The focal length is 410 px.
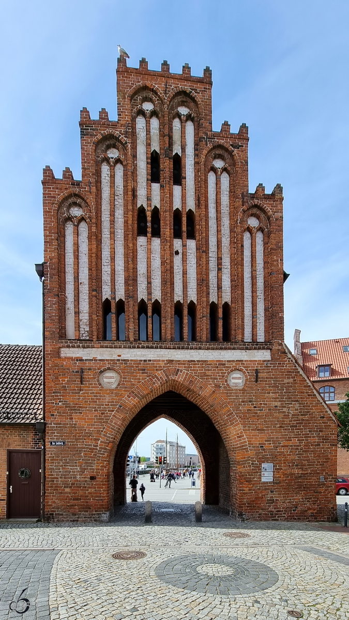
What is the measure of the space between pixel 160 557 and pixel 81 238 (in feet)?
27.4

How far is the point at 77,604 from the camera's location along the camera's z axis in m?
5.74

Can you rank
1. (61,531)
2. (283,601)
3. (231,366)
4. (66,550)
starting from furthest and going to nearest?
1. (231,366)
2. (61,531)
3. (66,550)
4. (283,601)

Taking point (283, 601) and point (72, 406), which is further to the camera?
point (72, 406)

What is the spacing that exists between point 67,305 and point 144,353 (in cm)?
258

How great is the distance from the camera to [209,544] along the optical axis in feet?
29.2

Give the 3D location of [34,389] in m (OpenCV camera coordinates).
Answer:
(-4.29, 2.43, 12.70)

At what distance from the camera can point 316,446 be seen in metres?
11.9

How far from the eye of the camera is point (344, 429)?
65.3ft

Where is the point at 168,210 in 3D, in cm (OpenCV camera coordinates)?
(-19, -299, 1241)

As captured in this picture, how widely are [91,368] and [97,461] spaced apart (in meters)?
2.47

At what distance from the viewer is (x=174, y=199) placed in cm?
1267

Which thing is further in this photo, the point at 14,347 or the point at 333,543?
the point at 14,347

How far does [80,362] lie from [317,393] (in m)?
6.87

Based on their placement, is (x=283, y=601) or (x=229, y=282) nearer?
(x=283, y=601)

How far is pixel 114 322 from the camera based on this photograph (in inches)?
465

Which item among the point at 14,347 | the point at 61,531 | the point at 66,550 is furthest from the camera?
the point at 14,347

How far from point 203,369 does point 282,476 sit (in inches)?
145

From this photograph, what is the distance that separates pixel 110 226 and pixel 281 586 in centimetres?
951

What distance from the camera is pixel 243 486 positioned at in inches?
452

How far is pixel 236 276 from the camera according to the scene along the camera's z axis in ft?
40.7

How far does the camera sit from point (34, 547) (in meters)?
8.54

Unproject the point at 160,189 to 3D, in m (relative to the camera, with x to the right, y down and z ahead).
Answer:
(-0.42, -3.64, 12.56)
